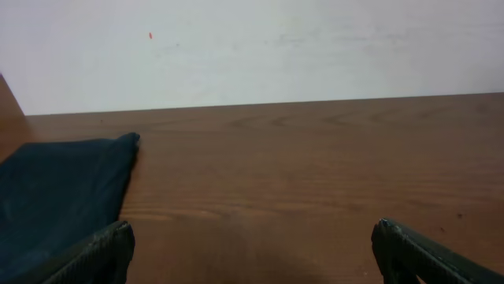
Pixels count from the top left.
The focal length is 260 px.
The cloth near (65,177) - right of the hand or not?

No

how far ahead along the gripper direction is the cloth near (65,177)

24.1 cm

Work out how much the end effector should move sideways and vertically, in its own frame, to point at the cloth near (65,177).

27.8 cm to the left, then 13.9 cm down

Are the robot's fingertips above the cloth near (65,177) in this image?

No

